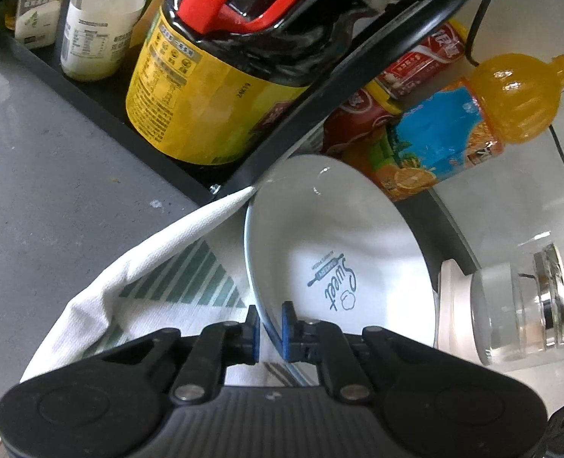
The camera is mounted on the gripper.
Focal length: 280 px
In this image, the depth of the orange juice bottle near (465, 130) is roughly 191 millimeters.
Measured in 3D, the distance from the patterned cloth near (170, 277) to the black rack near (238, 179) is 69 millimeters.
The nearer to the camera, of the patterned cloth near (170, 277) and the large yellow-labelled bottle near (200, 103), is the large yellow-labelled bottle.
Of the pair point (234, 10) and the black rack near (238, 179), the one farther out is the black rack near (238, 179).
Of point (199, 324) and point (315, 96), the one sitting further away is point (199, 324).
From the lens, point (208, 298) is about 165 millimeters away.
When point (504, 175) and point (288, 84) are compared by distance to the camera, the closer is point (288, 84).
